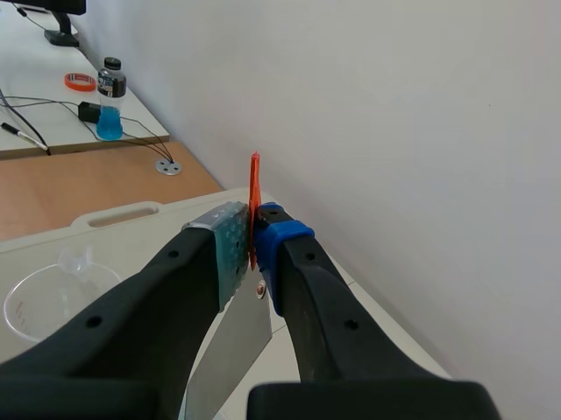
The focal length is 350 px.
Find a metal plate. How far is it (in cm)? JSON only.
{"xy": [166, 168], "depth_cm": 98.3}
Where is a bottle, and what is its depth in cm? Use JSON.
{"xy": [111, 80], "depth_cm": 87.4}
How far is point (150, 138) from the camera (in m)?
1.052
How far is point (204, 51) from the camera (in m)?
0.914
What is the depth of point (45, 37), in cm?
130.8
